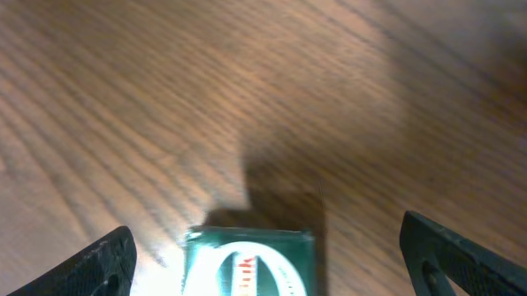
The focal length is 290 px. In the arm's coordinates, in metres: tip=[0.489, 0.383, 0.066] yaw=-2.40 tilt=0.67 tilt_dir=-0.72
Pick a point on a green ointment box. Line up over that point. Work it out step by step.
Green ointment box: pixel (249, 264)
Spot straight below the gripper: (265, 236)
Error right in the picture ≈ -0.007 m
Error up in the picture ≈ -0.012 m
Picture right, in the arm's axes = (cos(yaw), sin(yaw)) = (cos(-2.40), sin(-2.40)) = (-0.737, -0.675)
Picture up, in the arm's axes = (-sin(yaw), cos(yaw)) = (0.675, -0.737)
Move = error right × picture right + error up × picture up = -0.007 × (-0.737, -0.675) + (-0.012) × (0.675, -0.737) = (-0.003, 0.014) m
Target = tip + move = (0.489, 0.383) + (-0.003, 0.014) = (0.486, 0.397) m
Length of the move = √((-0.003)² + 0.014²) = 0.014 m
Already lined up (within 0.02 m)? 0.014 < 0.02, so yes
